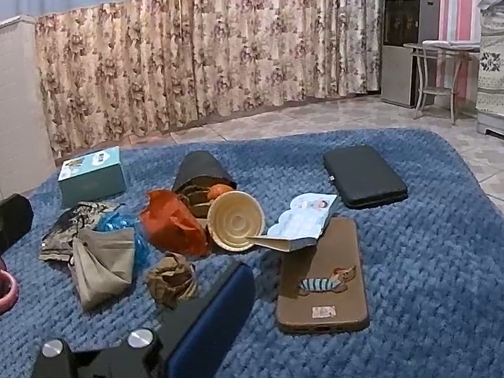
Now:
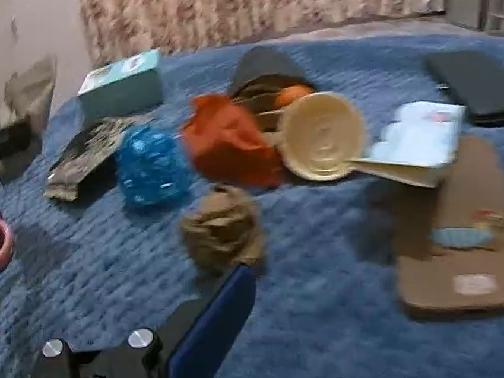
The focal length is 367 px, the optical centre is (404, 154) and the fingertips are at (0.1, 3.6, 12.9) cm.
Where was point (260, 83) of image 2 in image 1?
[195, 183]
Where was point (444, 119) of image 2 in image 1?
[323, 206]
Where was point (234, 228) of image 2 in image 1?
[179, 278]
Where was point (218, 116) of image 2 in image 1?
[166, 206]
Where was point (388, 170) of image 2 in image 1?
[266, 242]
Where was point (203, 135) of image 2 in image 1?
[156, 220]
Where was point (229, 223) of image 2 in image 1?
[176, 274]
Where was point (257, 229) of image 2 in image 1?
[194, 280]
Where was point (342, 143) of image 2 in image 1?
[249, 226]
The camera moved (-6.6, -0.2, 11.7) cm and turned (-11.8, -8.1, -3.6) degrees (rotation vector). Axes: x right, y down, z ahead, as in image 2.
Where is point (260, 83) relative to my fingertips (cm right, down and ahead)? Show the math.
Match in image 1: (195, 183)
Lens distortion: too large to triangulate
Depth by eye ≈ 29.5 cm
Right of the camera ≈ -12.4 cm
Down from the camera ≈ -6.1 cm
Offset = (right, down, depth) - fingertips = (-12.4, -6.1, 29.5) - (0.1, 3.6, 12.9) = (-12.5, -9.7, 16.6) cm
Between the fingers? no
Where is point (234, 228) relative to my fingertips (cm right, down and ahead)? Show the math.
Match in image 1: (179, 278)
Lens distortion: too large to triangulate
Depth by eye ≈ 17.4 cm
Right of the camera ≈ -8.9 cm
Down from the camera ≈ 3.9 cm
Offset = (right, down, depth) - fingertips = (-8.9, 3.9, 17.4) - (0.1, 3.6, 12.9) = (-9.0, 0.3, 4.5) cm
Between the fingers? no
